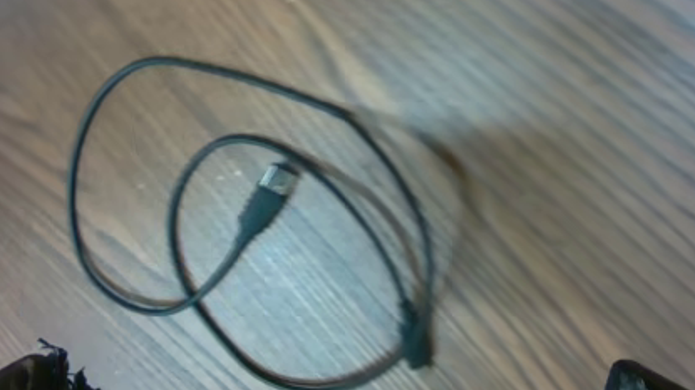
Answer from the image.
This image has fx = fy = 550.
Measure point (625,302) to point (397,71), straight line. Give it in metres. My estimate is 0.136 m.
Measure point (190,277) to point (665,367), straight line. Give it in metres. My estimate is 0.233 m.
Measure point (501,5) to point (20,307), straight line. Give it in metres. My estimate is 0.343 m.
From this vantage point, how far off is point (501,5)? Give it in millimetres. I'd estimate 216 mm.
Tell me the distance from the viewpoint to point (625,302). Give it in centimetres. Maybe 22.6 cm.
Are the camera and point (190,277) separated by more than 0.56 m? No
